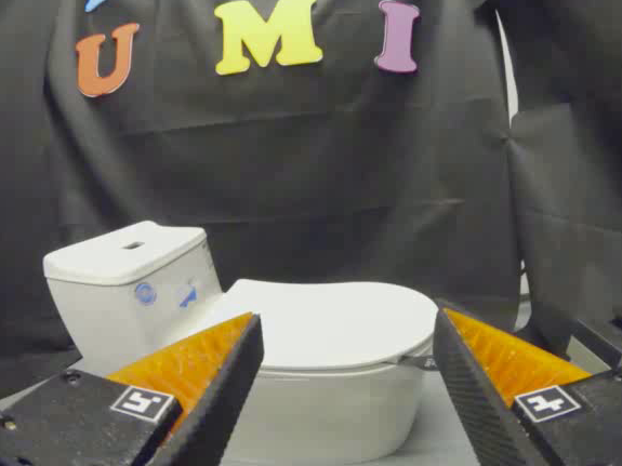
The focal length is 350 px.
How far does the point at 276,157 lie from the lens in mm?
1180

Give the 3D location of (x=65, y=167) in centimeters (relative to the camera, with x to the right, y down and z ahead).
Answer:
(-109.7, -26.5, 122.4)

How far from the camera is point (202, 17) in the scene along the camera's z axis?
1.01 metres

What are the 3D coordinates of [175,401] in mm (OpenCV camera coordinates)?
(-41, 59, 86)

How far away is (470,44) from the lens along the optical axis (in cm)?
89.1

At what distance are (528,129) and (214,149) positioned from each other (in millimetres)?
1047

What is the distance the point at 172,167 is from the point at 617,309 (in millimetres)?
1440

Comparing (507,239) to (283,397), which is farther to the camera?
(507,239)

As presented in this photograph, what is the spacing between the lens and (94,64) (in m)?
1.09

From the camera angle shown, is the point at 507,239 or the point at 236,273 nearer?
the point at 507,239

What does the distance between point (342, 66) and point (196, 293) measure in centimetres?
93.5

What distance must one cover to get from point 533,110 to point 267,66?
35.23 inches

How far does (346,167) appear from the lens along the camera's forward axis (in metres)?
1.18

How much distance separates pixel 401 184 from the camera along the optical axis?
1.19m

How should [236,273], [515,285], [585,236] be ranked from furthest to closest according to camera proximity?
[236,273] > [515,285] > [585,236]

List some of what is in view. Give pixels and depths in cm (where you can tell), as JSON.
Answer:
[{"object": "tank", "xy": [128, 285], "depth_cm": 46.8}, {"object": "toilet", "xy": [301, 367], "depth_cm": 46.6}, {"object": "bowl", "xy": [322, 421], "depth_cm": 49.7}, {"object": "small square marker", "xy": [144, 403]}]

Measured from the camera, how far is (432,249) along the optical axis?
123.6 centimetres

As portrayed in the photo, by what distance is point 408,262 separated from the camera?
4.153 ft
